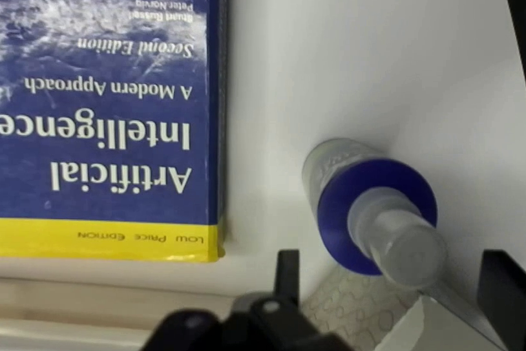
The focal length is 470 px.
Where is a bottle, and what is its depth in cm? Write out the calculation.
Location: (371, 197)
Opposite edges: (320, 232), (433, 194)
Apparent size = √((433 - 320)² + (232 - 194)²) = 119 px
Actual size ≈ 4.8 cm
Depth = focal length · actual size / apparent size = 470 · 4.8 / 119 = 19.0 cm
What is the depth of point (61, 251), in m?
0.28
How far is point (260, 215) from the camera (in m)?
0.33
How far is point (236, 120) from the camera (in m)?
0.31
